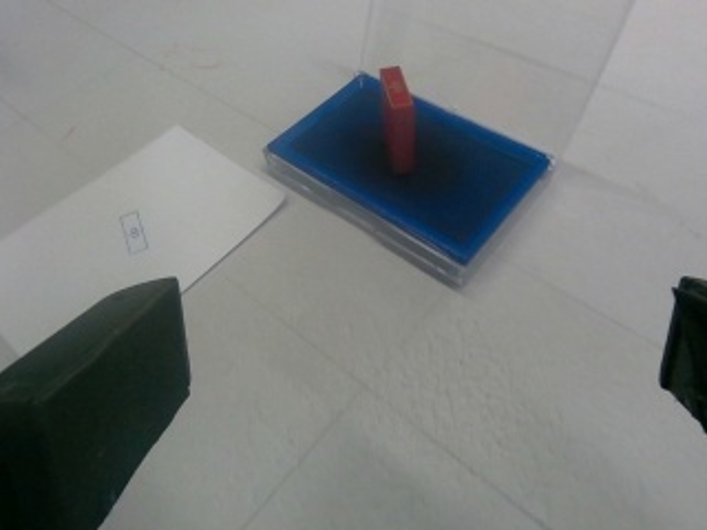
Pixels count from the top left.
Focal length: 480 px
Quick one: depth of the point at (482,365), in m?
Approx. 0.204m
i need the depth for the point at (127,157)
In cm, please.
Approx. 30.2cm
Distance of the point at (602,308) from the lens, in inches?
Approx. 8.4in
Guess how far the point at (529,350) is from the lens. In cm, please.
Approx. 20.6cm
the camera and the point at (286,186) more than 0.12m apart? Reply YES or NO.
YES
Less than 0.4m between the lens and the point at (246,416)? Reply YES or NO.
YES
